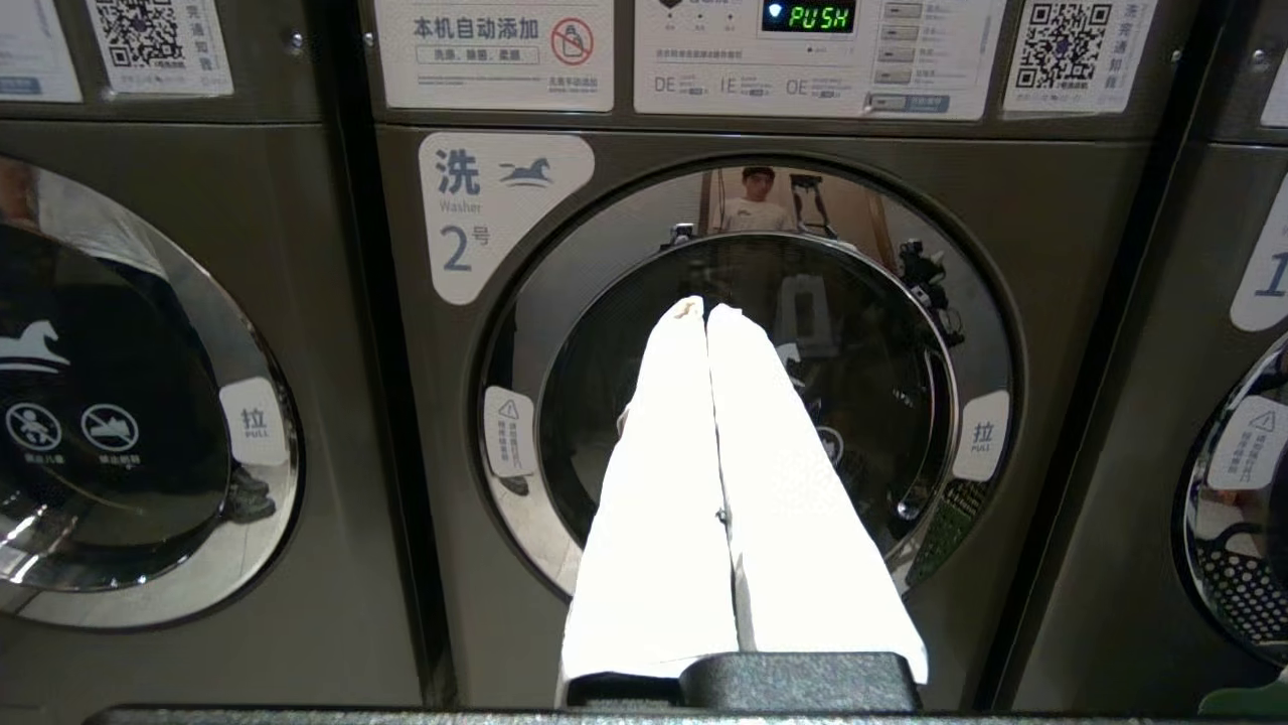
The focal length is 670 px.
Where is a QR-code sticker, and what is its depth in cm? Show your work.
Position in the image: (158, 33)
Edges: (101, 47), (223, 47)
Apparent size = 223 - 101 = 122 px
Actual size: about 9.4 cm
Depth = focal length * actual size / apparent size = 670 * 9.4 / 122 = 51.6 cm
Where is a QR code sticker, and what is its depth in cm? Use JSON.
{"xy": [1062, 43], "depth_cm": 51.5}
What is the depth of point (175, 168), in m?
0.571
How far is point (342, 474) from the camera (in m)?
0.715
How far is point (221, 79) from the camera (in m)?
0.542
